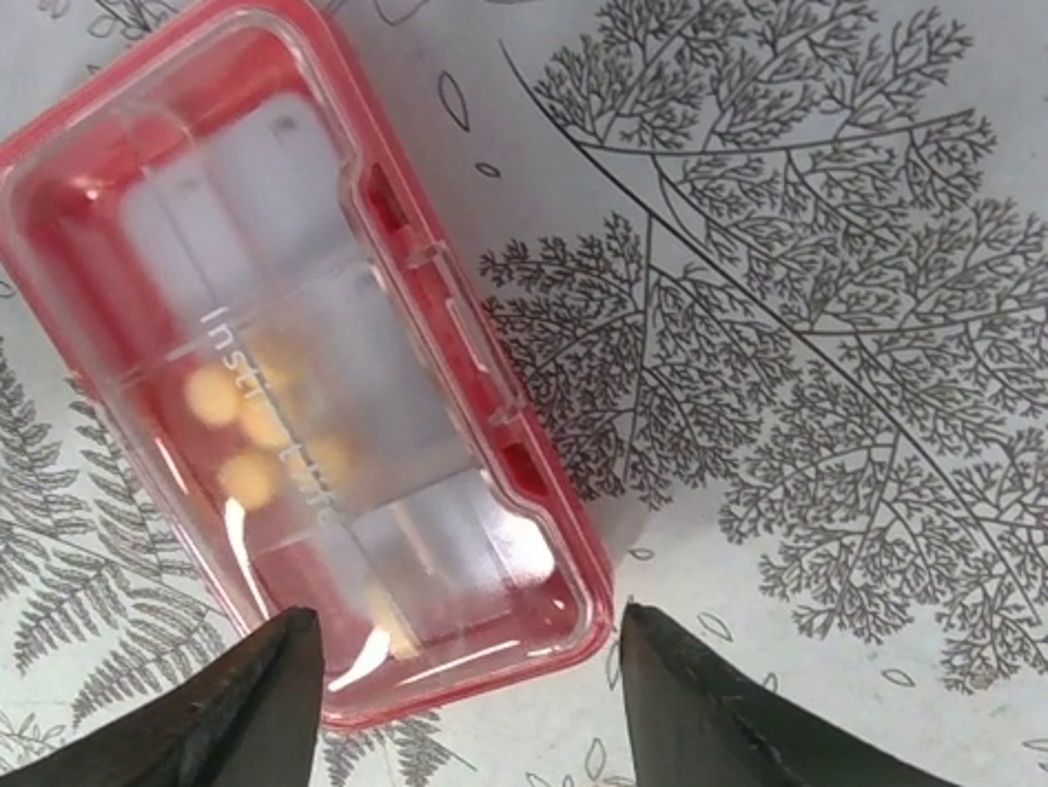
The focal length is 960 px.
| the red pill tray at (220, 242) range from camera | 6.2 inches |
